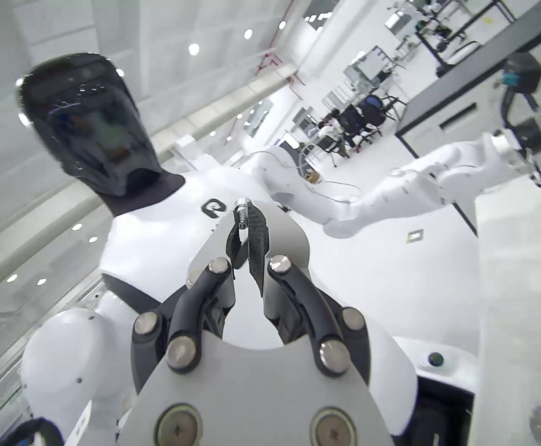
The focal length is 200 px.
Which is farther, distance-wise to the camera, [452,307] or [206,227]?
[452,307]

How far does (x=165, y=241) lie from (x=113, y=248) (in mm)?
92

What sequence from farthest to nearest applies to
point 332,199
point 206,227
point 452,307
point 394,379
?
point 452,307
point 332,199
point 394,379
point 206,227

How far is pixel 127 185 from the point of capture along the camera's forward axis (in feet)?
1.130

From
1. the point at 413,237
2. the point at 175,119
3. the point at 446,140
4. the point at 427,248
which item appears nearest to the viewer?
the point at 446,140

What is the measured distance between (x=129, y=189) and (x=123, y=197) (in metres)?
0.018

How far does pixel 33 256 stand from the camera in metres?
3.659

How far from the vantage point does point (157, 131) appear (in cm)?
487.6

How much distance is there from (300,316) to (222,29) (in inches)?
231.94

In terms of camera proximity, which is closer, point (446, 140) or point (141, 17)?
point (446, 140)

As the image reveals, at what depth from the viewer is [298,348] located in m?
0.059

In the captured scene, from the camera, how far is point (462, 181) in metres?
0.322

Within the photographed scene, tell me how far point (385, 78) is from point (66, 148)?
5.226 metres

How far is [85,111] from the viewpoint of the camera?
28.0 centimetres

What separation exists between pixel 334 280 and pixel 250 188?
1.926 metres

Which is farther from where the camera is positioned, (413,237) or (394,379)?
(413,237)

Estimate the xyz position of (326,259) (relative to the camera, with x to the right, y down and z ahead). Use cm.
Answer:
(80.1, 52.0, 239.4)

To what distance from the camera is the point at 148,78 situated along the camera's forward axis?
3.768 meters

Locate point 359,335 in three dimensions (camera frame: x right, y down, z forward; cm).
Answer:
(3.3, 4.0, 6.5)

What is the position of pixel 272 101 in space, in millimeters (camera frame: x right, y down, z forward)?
(431, -3836, 6640)

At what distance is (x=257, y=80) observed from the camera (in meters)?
6.119

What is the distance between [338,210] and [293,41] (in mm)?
7749

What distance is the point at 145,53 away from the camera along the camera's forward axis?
335.6cm
